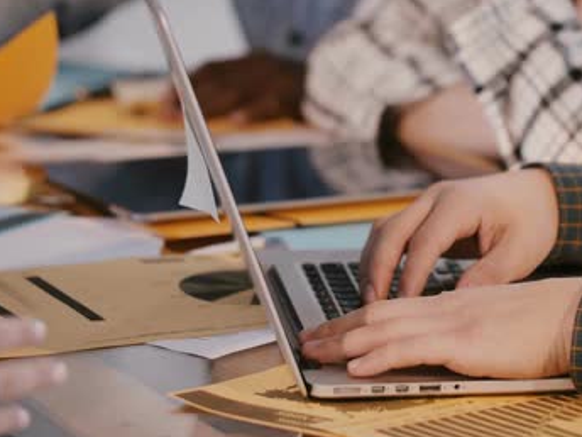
- Euclidean distance the scattered document at (217, 344) to the silver laptop lid at (208, 153): 11.2cm.
- sensor-to-laptop distance: 101.3cm.
- the silver laptop lid camera depth: 85.6cm.
